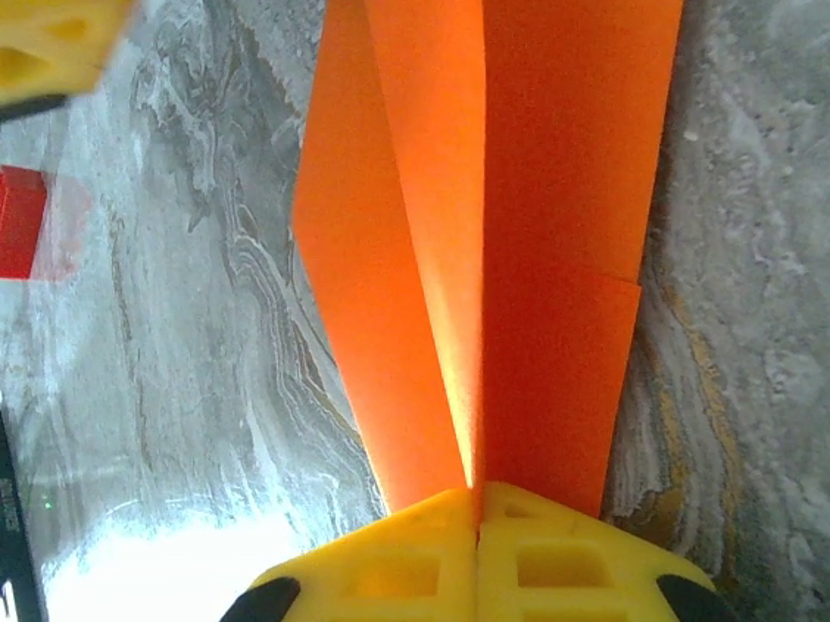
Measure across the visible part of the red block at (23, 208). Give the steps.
Actual span ≈ 7.0 cm
Opposite edges: (23, 168), (23, 280)
Apparent span = 280 - 168 = 112 px
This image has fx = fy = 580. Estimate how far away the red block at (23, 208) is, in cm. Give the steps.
Depth = focal length · actual span / apparent span = 580 · 7.0 / 112 = 36.2 cm
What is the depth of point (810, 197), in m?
0.07
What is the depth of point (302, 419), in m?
0.14
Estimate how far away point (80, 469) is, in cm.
27.0
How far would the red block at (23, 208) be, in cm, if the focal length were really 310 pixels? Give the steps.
Depth = focal length · actual span / apparent span = 310 · 7.0 / 112 = 19.4 cm
